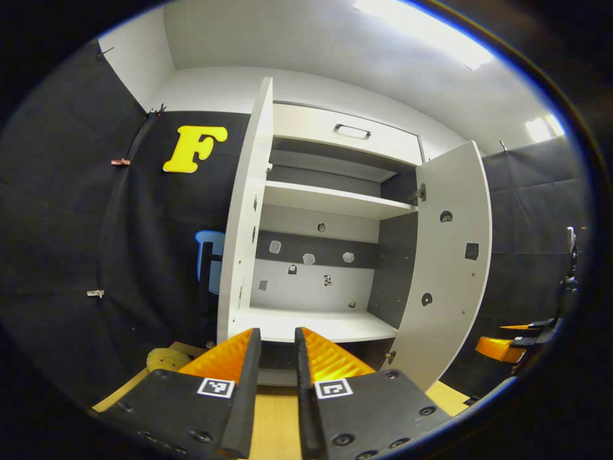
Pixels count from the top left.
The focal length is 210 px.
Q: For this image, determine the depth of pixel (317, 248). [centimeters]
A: Approximately 74.8 cm
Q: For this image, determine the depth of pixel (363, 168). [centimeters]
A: Approximately 68.3 cm
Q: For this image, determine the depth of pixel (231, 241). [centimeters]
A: Approximately 22.3 cm
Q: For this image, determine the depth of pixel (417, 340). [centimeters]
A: Approximately 41.6 cm
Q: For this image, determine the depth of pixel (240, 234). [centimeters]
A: Approximately 24.1 cm
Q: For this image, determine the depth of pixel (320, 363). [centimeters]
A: Approximately 8.8 cm
